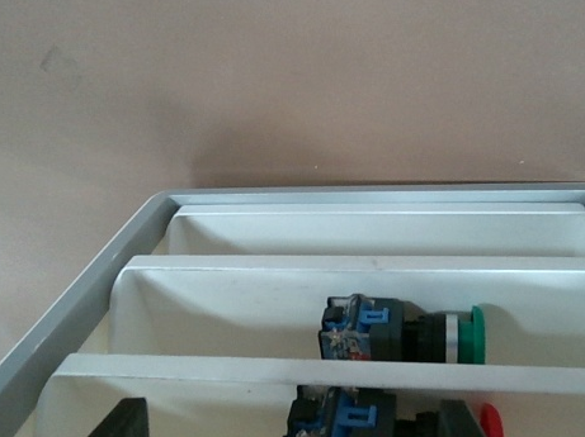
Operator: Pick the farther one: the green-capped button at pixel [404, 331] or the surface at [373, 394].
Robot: In terms of distance to the camera, between the green-capped button at pixel [404, 331] and the surface at [373, 394] the larger belongs to the green-capped button at pixel [404, 331].
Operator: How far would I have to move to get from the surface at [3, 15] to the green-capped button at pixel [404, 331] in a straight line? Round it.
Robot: The 3D distance between the surface at [3, 15] and the green-capped button at pixel [404, 331] comes to 30 cm.
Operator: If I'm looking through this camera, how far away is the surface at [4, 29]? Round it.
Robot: In this image, the depth of the surface at [4, 29] is roughly 32 cm.
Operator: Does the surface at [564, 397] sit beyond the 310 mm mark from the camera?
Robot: no
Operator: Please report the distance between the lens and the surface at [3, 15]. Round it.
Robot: The estimated depth of the surface at [3, 15] from the camera is 31 cm.
